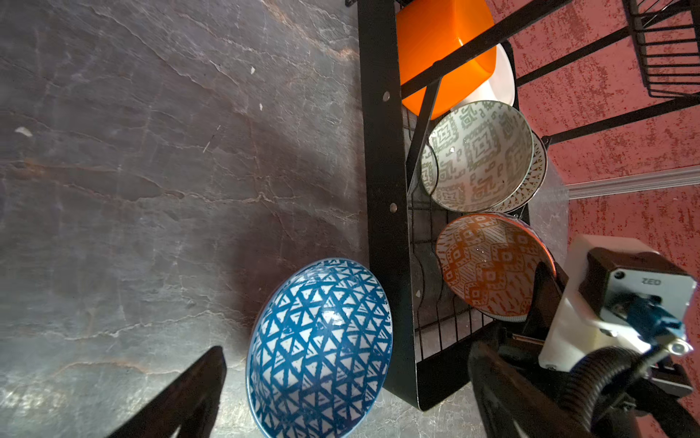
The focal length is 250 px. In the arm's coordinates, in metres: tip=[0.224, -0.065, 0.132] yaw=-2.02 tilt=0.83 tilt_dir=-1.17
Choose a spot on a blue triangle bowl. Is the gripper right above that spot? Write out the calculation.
Blue triangle bowl: at (319, 345)
Spot straight below the gripper: (251, 303)
Error right in the picture ≈ 0.055 m
Error up in the picture ≈ -0.038 m
Picture right, in the arm's axes = (cos(yaw), sin(yaw)) = (cos(-2.02), sin(-2.02)) = (-0.434, -0.901)
Picture up, in the arm's axes = (-sin(yaw), cos(yaw)) = (0.901, -0.434)
Move = error right * picture right + error up * picture up = 0.055 * (-0.434, -0.901) + (-0.038) * (0.901, -0.434) = (-0.058, -0.033) m
Target = tip + move = (0.224, -0.065) + (-0.058, -0.033) = (0.166, -0.098) m
Length of the move = sqrt((-0.058)^2 + (-0.033)^2) = 0.067 m
Lined up (within 0.02 m)? 0.067 >= 0.02, so no
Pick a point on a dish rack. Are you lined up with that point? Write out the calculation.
Dish rack: at (387, 189)
Spot straight below the gripper: (251, 303)
Error right in the picture ≈ 0.101 m
Error up in the picture ≈ 0.088 m
Picture right, in the arm's axes = (cos(yaw), sin(yaw)) = (cos(-2.02), sin(-2.02)) = (-0.434, -0.901)
Picture up, in the arm's axes = (-sin(yaw), cos(yaw)) = (0.901, -0.434)
Move = error right * picture right + error up * picture up = 0.101 * (-0.434, -0.901) + 0.088 * (0.901, -0.434) = (0.035, -0.129) m
Target = tip + move = (0.224, -0.065) + (0.035, -0.129) = (0.259, -0.194) m
Length of the move = sqrt(0.035^2 + (-0.129)^2) = 0.134 m
Lined up (within 0.02 m)? 0.134 >= 0.02, so no
